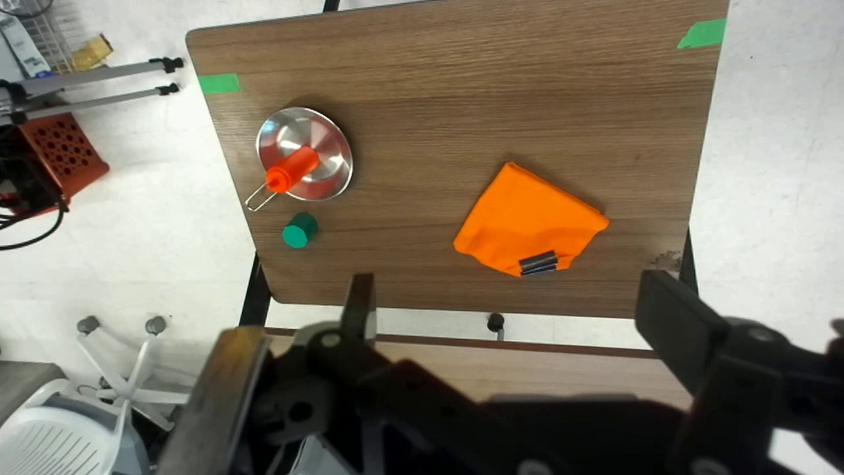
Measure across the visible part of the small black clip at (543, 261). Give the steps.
True size ≈ 4.9 cm
Edges: (520, 267), (557, 259)
Size in the image = √((557 − 520)² + (267 − 259)²) = 38 px
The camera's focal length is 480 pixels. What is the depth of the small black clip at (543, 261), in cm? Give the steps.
Depth = focal length × true size / size in the image = 480 × 4.9 / 38 = 61.9 cm
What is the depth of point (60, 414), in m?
1.845
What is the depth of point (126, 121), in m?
1.618
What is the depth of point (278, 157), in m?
0.689
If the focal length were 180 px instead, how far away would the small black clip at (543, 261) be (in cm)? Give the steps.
Depth = focal length × true size / size in the image = 180 × 4.9 / 38 = 23.2 cm
